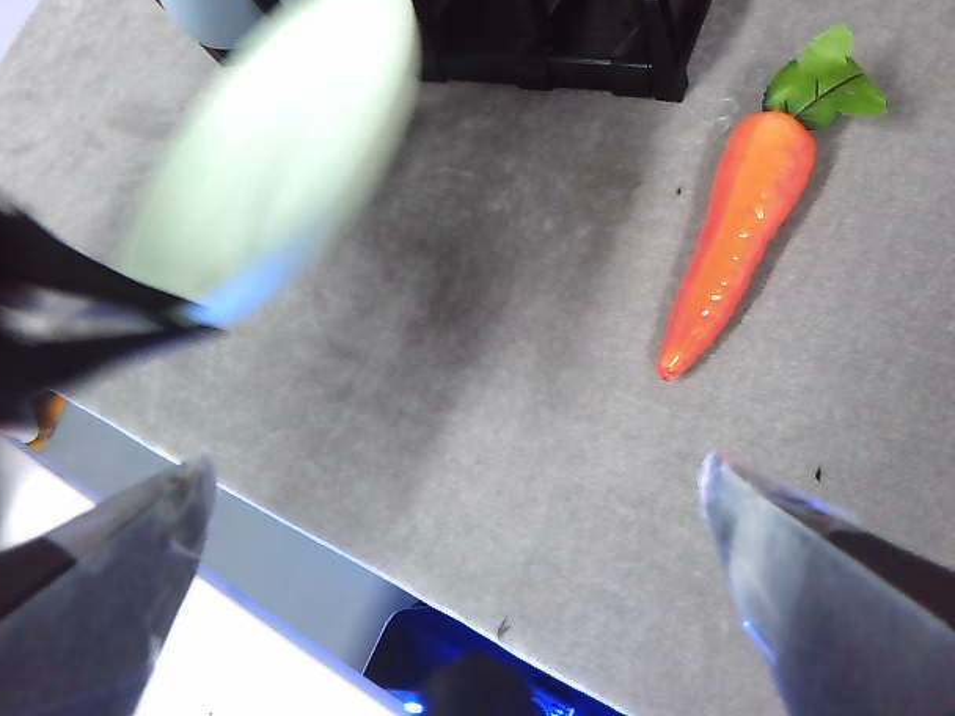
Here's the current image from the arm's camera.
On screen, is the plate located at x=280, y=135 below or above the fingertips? above
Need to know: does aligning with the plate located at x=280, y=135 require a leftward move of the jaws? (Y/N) Y
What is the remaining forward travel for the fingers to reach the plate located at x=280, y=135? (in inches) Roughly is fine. ~10 in
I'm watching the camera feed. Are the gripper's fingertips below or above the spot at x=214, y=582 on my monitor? above
